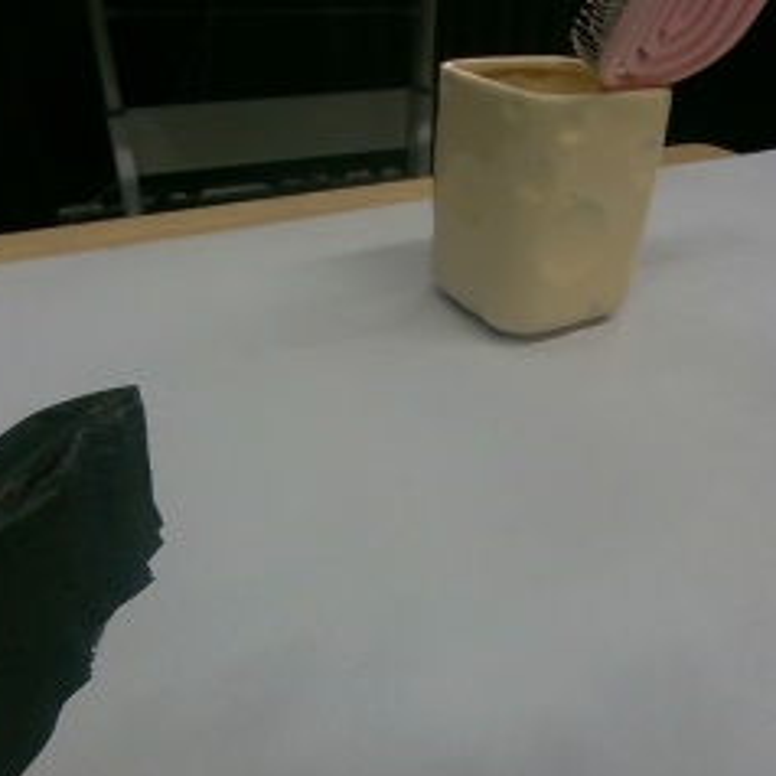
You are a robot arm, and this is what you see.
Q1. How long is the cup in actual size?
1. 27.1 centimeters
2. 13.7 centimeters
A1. 2

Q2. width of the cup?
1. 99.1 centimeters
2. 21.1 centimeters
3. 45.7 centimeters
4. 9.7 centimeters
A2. 4

